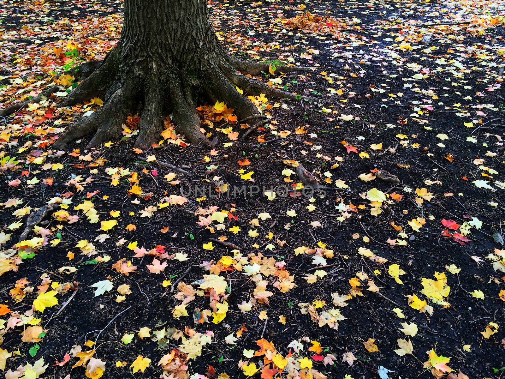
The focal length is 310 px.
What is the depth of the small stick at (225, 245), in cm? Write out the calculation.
Edge pixels: (208, 238), (241, 249)
Actual size: about 32.7 cm
Apparent size = sqrt((241 - 208)^2 + (249 - 238)^2) = 35 px
Depth = focal length * actual size / apparent size = 310 * 32.7 / 35 = 289.6 cm
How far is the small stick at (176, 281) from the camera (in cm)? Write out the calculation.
Edge pixels: (190, 265), (162, 297)
Actual size: about 36.0 cm
Apparent size = sqrt((190 - 162)^2 + (297 - 265)^2) = 43 px
Depth = focal length * actual size / apparent size = 310 * 36.0 / 43 = 259.5 cm
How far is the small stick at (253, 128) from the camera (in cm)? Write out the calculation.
Edge pixels: (240, 139), (269, 119)
Actual size: about 47.8 cm
Apparent size = sqrt((269 - 240)^2 + (139 - 119)^2) = 35 px
Depth = focal length * actual size / apparent size = 310 * 47.8 / 35 = 423.4 cm
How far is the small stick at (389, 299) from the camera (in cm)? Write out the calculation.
Edge pixels: (376, 292), (400, 307)
Actual size: about 23.9 cm
Apparent size = sqrt((400 - 376)^2 + (307 - 292)^2) = 28 px
Depth = focal length * actual size / apparent size = 310 * 23.9 / 28 = 264.6 cm
